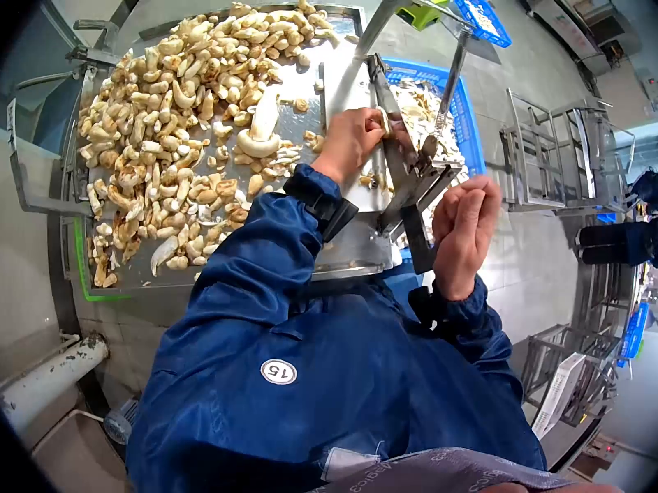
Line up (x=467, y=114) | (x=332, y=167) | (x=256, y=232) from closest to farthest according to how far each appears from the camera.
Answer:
(x=256, y=232), (x=332, y=167), (x=467, y=114)

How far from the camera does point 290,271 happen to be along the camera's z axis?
0.313m

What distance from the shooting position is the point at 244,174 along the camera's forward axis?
39.1cm

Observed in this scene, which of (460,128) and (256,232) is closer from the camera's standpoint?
(256,232)

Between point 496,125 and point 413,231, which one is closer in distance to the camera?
point 413,231

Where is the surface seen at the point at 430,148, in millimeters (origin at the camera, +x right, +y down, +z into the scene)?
(132, -129, 293)

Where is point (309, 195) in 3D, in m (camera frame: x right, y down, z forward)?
(-0.025, -0.066, 0.321)

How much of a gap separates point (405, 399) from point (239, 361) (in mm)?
149

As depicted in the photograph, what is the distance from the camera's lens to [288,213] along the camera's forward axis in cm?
29.2

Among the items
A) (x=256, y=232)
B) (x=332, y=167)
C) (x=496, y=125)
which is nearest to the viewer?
(x=256, y=232)

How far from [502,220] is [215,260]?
1.654 metres

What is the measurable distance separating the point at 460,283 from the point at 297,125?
35.5 cm

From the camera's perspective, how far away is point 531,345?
145.1 centimetres

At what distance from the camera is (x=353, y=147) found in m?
0.324

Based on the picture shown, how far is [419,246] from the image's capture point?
340 mm

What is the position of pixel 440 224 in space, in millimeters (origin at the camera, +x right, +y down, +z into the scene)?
(124, -24, 262)

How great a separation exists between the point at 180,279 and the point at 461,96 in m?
0.906

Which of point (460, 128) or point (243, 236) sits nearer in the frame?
point (243, 236)

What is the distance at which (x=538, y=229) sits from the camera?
4.375 ft

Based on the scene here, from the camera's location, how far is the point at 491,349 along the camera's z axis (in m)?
0.292

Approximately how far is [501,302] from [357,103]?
162.8 centimetres

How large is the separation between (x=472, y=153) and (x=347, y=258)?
570 mm

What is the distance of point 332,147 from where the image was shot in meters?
0.335
